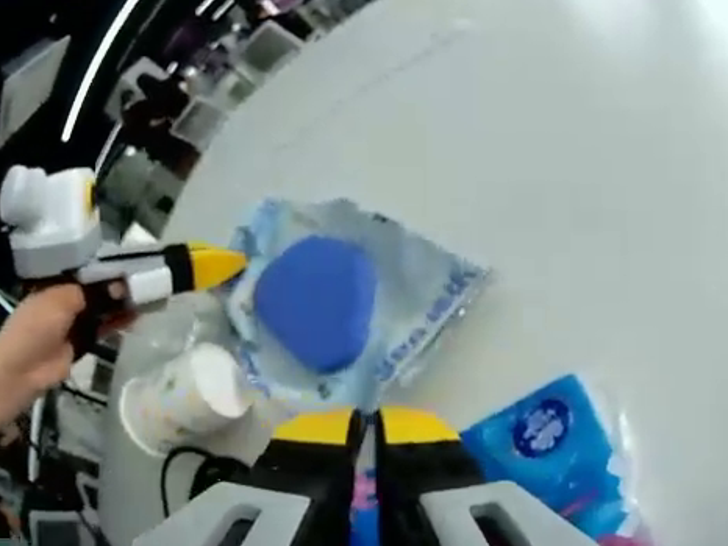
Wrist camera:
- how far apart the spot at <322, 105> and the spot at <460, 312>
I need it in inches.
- 14.5 inches
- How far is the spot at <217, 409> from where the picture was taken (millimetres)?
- 172 millimetres
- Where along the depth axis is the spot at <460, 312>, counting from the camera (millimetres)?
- 140 millimetres
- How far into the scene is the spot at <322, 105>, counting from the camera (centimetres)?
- 40.0 centimetres
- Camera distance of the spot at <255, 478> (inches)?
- 2.6 inches
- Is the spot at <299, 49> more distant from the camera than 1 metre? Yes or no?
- yes
